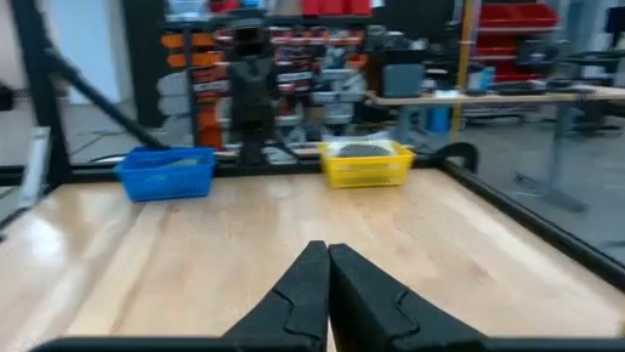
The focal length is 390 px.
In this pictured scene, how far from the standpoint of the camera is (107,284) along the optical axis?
0.405m

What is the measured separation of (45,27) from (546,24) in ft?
15.753

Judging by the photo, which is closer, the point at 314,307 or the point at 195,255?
the point at 314,307

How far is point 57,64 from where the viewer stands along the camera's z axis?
0.641 m

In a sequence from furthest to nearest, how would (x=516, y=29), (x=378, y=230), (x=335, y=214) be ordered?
(x=516, y=29)
(x=335, y=214)
(x=378, y=230)

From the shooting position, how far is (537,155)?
378.5 cm

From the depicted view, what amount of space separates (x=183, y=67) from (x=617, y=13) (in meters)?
4.178

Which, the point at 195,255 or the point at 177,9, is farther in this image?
the point at 177,9

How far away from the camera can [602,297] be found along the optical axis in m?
0.407

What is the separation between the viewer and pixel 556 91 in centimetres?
251.6

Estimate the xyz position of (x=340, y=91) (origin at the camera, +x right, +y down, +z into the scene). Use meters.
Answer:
(0.151, -0.471, 2.263)

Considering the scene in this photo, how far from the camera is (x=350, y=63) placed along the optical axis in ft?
7.405

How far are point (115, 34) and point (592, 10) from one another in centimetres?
500.8

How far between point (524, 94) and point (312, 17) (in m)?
1.348

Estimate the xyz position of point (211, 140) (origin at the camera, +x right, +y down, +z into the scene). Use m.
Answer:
(-0.696, -0.244, 2.699)

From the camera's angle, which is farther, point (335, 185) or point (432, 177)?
point (432, 177)

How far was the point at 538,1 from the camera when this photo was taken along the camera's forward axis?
4.435 meters

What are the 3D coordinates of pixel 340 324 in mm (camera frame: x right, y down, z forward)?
(6, 33, 87)

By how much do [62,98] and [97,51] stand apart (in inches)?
158.52

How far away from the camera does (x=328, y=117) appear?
2.313 metres

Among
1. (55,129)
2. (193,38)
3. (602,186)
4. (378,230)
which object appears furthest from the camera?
(602,186)

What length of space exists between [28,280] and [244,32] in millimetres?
418

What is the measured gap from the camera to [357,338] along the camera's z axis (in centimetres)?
7.5
